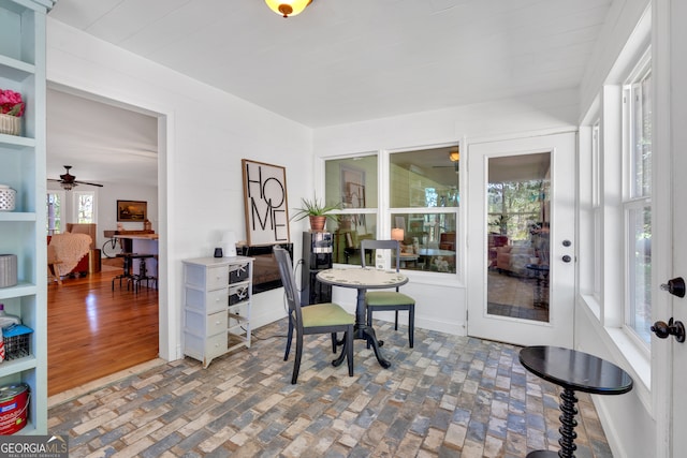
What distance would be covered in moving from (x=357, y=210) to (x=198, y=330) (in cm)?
236

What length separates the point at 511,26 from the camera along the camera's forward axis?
2.06 m

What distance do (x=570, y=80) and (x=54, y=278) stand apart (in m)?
8.33

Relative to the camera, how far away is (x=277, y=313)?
12.6 ft

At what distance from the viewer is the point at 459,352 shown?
3.00 metres

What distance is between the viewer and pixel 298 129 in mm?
4219

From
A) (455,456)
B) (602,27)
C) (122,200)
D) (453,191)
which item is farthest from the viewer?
(122,200)

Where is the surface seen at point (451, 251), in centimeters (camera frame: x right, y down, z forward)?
(122, 26, 362)

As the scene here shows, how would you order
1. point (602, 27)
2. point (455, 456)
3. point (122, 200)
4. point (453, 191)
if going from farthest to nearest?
point (122, 200) > point (453, 191) > point (602, 27) > point (455, 456)

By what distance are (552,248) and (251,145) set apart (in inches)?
127

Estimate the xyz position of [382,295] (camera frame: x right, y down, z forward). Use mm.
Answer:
(385, 654, 3141)

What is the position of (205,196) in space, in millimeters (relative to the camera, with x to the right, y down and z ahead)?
(-1313, -306, 3041)

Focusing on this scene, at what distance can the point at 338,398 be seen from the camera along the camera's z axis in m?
2.20

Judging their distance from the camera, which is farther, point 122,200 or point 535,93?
point 122,200

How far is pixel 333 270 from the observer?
10.6 feet

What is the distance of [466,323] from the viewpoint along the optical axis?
3.42 meters

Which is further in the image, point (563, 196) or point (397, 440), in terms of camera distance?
point (563, 196)

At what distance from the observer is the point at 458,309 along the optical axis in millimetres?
3459

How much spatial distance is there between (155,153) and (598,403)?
22.2 ft

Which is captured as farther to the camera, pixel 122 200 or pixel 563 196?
pixel 122 200

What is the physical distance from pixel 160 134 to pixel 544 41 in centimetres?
308

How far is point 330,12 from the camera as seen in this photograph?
193 centimetres

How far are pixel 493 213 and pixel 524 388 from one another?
1.66 metres
